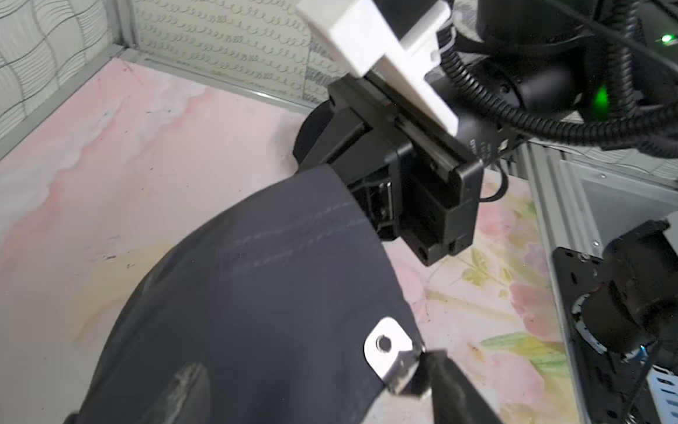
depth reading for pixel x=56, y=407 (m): 0.343
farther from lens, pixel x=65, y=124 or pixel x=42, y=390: pixel x=65, y=124
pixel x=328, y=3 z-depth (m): 0.137
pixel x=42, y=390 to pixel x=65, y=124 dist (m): 0.327
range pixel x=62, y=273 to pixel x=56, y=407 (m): 0.122
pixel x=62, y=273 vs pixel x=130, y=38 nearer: pixel x=62, y=273
